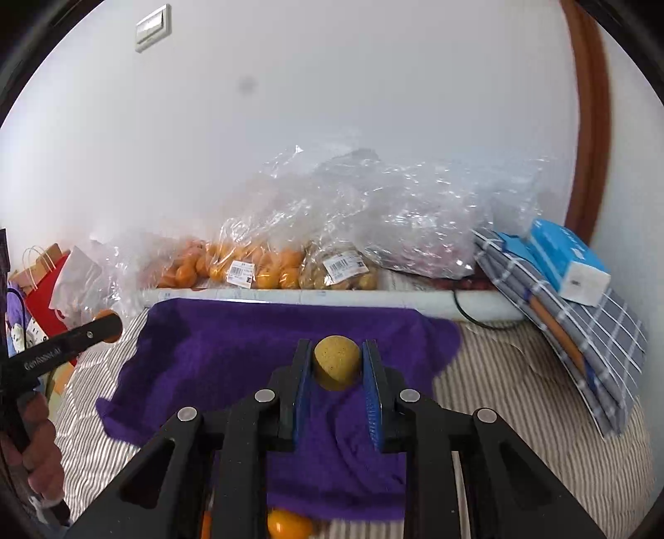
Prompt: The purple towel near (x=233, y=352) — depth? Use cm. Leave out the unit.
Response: 27.9

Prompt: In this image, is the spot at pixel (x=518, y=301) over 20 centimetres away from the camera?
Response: Yes

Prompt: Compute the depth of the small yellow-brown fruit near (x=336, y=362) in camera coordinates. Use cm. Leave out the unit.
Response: 10.9

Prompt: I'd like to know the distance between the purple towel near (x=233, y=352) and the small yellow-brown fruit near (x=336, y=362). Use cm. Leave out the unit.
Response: 21.6

